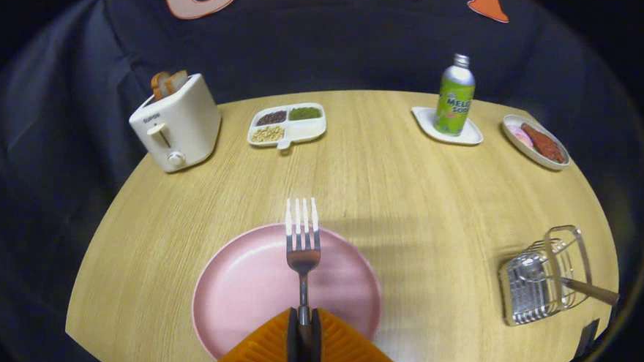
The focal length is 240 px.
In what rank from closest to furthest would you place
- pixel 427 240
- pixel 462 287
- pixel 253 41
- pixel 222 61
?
pixel 462 287, pixel 427 240, pixel 253 41, pixel 222 61

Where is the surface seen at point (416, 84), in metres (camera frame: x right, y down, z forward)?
(0.296, -0.356, 0.657)

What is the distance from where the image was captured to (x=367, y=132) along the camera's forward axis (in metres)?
0.472

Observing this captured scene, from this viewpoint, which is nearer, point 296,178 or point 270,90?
point 296,178

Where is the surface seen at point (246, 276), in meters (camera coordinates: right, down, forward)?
(-0.089, 0.127, 0.251)

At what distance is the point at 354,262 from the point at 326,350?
0.561 feet

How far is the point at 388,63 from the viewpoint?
62.1 cm

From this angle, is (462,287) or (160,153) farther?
(160,153)

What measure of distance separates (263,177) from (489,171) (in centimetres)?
40.2

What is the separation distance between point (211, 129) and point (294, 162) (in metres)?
0.222

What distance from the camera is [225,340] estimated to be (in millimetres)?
187

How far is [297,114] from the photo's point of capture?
0.528m

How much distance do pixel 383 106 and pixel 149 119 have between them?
0.516 meters

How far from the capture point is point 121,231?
1.088 feet

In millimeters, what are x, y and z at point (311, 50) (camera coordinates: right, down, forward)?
(-23, -458, 622)

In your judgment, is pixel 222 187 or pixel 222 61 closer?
pixel 222 187

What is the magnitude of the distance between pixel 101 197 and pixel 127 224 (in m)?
0.564

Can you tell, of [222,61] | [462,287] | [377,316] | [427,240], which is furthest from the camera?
[222,61]

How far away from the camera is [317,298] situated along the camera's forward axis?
8.96 inches

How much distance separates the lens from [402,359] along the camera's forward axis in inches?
6.51

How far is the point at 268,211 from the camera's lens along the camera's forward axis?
13.29 inches

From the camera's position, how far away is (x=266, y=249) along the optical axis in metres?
0.278

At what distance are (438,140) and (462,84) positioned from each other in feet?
0.462
